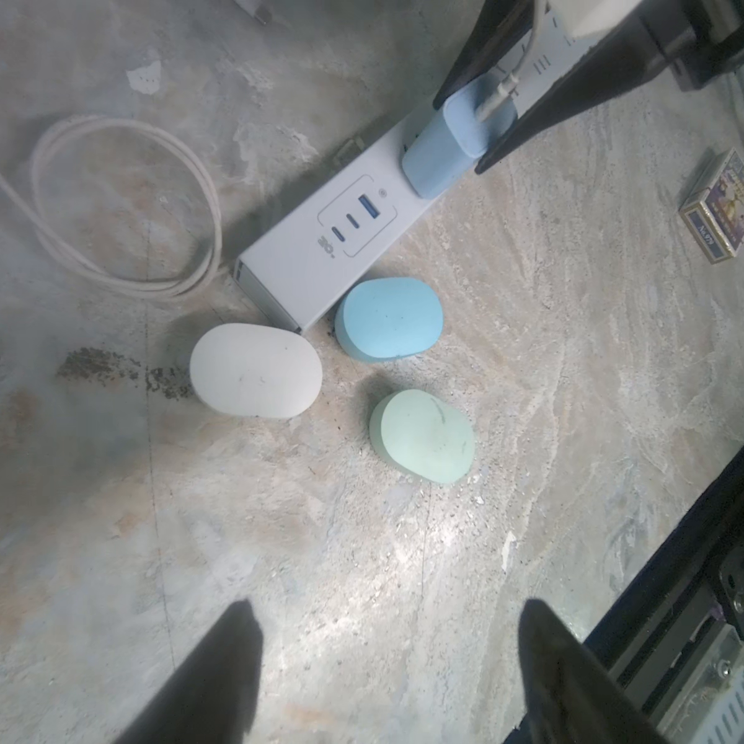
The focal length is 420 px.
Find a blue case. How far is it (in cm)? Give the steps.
Pixel: (391, 311)
Edge pixels: (334, 325), (442, 313)
Size in the image = √((442 − 334)² + (325 − 313)²) = 109 px
True size ≈ 6.1 cm
Distance from the camera = focal length × true size ÷ size in the image = 420 × 6.1 ÷ 109 = 23.5 cm
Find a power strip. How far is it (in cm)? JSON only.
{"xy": [317, 252], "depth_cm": 20.2}
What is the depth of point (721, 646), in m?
0.32
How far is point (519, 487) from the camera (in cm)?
27.4
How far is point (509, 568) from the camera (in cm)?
26.5
